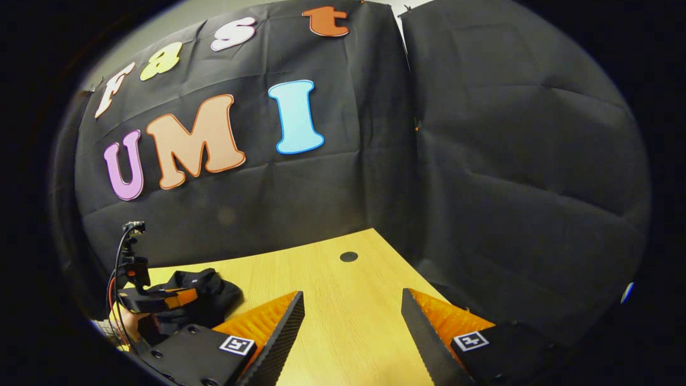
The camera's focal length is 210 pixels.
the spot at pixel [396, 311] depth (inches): 13.1
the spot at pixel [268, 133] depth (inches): 25.3
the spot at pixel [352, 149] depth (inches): 28.5
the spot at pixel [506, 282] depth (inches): 21.0
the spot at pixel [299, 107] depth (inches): 25.8
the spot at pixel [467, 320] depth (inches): 3.0
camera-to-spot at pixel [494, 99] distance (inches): 20.1
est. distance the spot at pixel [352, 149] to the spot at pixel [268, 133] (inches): 11.6
